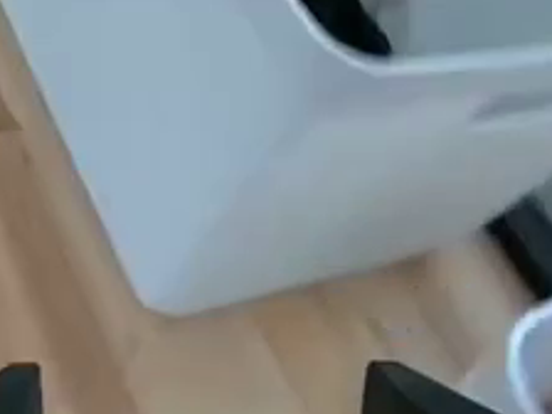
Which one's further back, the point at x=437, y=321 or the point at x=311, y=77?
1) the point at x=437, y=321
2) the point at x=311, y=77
1) the point at x=437, y=321

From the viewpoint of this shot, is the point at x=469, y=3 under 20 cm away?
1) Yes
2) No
2) No

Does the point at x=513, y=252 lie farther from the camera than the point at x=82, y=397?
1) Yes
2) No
1) Yes

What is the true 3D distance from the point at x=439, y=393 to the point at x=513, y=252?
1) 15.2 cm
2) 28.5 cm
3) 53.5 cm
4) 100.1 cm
3) 53.5 cm

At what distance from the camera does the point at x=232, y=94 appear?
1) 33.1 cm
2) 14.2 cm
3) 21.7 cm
1) 33.1 cm

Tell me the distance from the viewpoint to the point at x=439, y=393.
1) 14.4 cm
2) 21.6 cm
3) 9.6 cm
3) 9.6 cm

